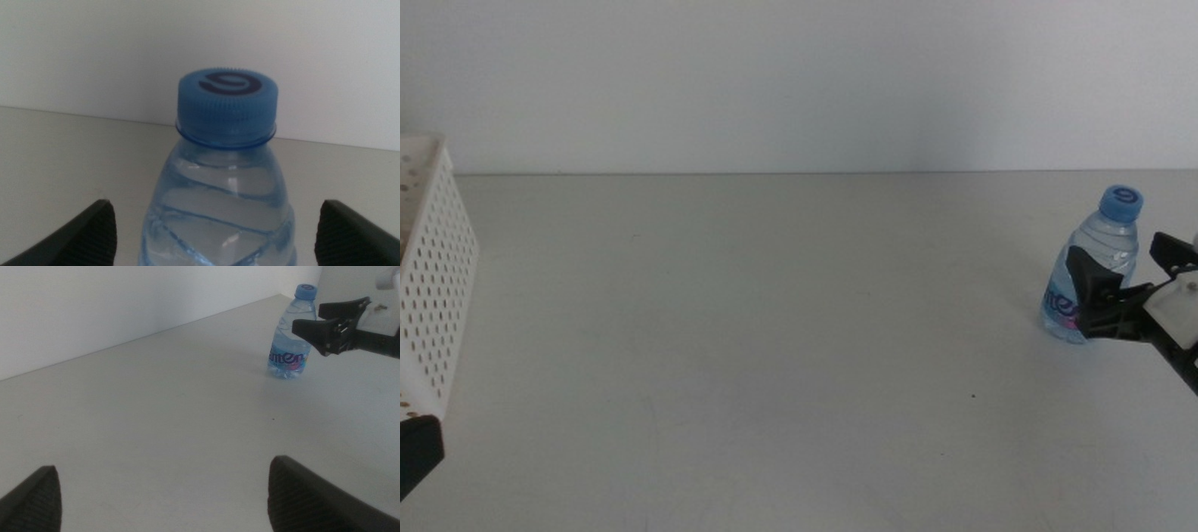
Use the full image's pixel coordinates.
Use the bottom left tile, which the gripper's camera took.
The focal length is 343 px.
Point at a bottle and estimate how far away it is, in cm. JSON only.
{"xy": [291, 337], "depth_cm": 57.7}
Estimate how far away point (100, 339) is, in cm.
70.9
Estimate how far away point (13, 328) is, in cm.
60.3
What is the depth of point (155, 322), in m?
0.759
